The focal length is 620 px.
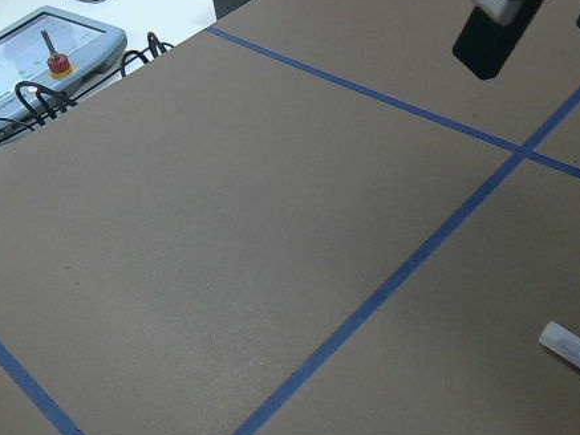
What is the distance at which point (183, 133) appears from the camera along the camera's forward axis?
59.1cm

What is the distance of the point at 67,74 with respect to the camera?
83.8 cm

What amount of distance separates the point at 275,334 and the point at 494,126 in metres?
0.278

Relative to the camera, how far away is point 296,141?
0.565 meters

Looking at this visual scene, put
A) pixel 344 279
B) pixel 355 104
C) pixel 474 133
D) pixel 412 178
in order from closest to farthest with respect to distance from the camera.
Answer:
pixel 344 279 → pixel 412 178 → pixel 474 133 → pixel 355 104

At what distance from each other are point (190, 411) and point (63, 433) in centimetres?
8.2

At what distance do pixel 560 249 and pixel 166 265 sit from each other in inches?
11.27

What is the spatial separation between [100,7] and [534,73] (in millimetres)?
736

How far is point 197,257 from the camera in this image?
0.474 metres

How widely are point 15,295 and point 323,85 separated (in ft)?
1.145

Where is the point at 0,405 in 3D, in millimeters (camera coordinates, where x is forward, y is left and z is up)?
(395, 193, -125)

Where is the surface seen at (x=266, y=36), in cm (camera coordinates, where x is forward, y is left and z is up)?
(70.2, 2.7, 20.4)

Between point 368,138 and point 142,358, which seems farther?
point 368,138

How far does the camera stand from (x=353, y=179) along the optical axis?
0.519 meters

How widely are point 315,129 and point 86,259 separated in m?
0.235

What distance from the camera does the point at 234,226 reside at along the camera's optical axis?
495 millimetres

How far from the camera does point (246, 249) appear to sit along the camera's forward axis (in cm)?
47.5

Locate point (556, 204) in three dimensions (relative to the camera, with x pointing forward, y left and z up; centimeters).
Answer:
(47.6, -19.9, 0.9)

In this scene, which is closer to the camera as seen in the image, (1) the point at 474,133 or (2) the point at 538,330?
(2) the point at 538,330

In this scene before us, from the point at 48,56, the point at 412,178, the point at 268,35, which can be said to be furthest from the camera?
the point at 48,56

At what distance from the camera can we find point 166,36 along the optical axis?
932 millimetres

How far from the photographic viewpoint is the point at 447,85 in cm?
59.9

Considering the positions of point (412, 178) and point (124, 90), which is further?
point (124, 90)
